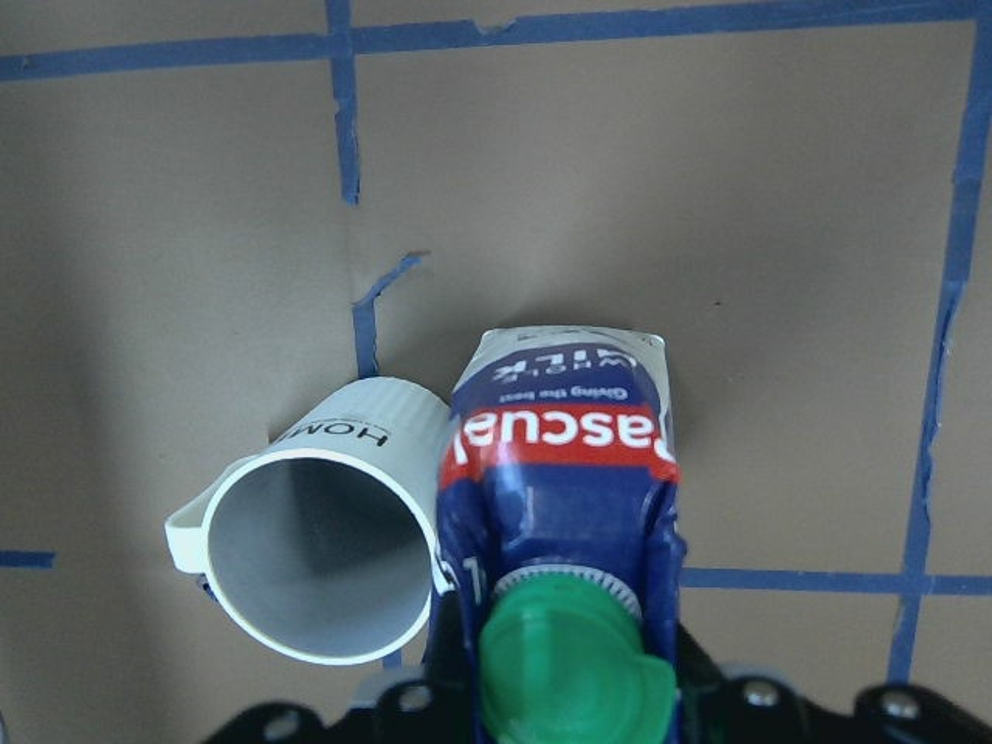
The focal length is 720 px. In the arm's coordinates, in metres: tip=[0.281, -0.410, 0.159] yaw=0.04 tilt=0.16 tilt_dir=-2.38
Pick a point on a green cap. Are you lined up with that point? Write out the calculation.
Green cap: at (569, 675)
Spot straight below the gripper: (569, 422)
Gap right in the image ≈ 0.005 m
Gap up in the image ≈ 0.017 m (as if seen from straight overhead; perspective puts the point's pixel below the landing spot)
Image right, in the arm's axes = (cos(yaw), sin(yaw)) = (cos(0.04), sin(0.04)) = (0.999, 0.040)
Image up, in the arm's axes = (-sin(yaw), cos(yaw)) = (-0.040, 0.999)
Move = gap right × image right + gap up × image up = 0.005 × (0.999, 0.040) + 0.017 × (-0.040, 0.999) = (0.004, 0.017) m
New position = tip + move = (0.281, -0.410) + (0.004, 0.017) = (0.285, -0.393) m
Distance to move = √(0.004² + 0.017²) = 0.017 m
Lined up (within 0.02 m)? 0.017 < 0.02, so yes
